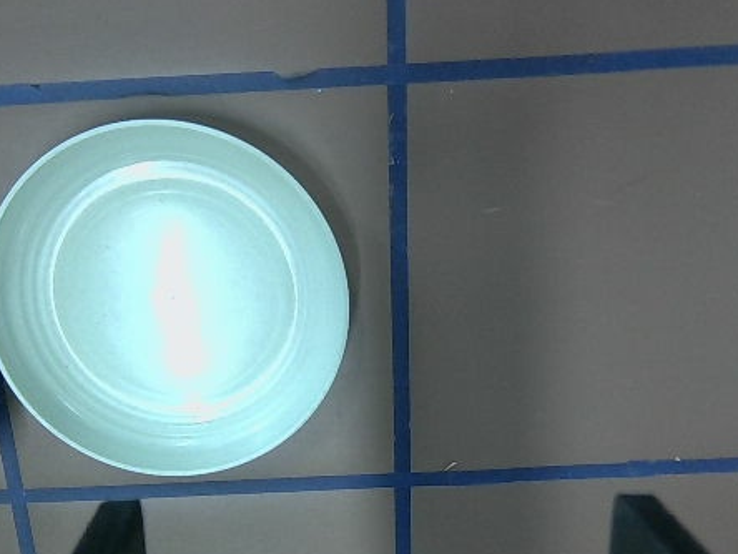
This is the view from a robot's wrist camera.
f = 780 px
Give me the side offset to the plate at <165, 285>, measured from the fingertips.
10.3 cm left, roughly.
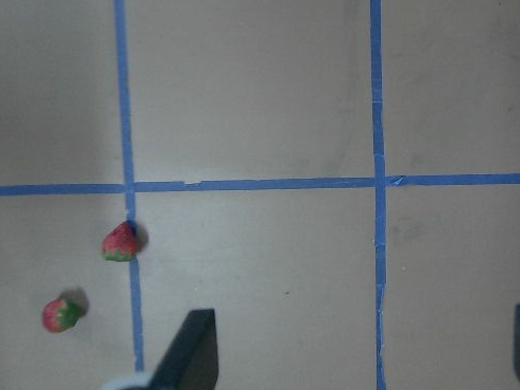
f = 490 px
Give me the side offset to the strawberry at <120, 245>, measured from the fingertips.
20.4 cm left, roughly.
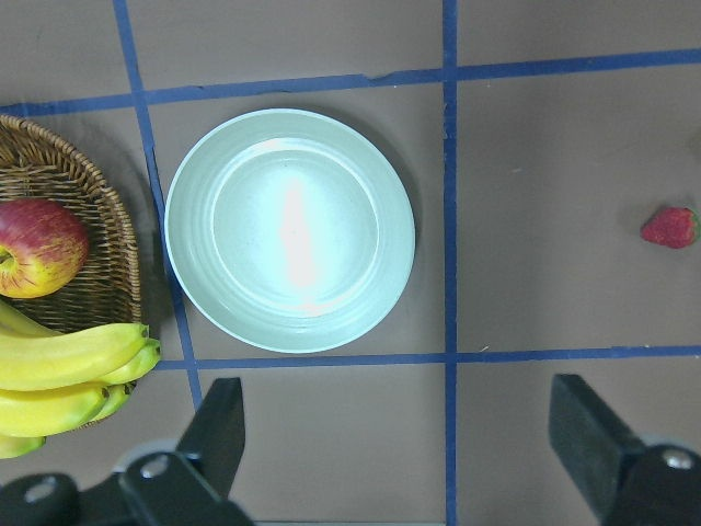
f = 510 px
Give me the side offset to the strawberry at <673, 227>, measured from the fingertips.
21.6 cm right, roughly.
